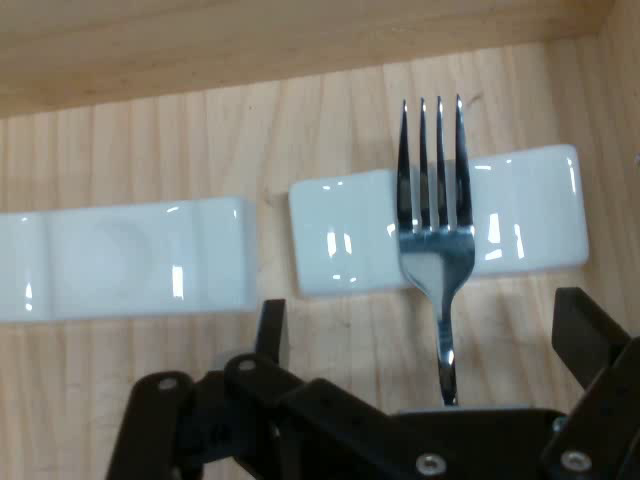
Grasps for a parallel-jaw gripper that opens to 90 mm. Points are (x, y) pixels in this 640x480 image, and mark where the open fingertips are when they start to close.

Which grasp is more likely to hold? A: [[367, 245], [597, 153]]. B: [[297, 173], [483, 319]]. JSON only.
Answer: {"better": "B", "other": "finger_hits_object"}

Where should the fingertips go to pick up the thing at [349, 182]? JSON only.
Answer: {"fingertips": [[365, 145], [508, 310]]}

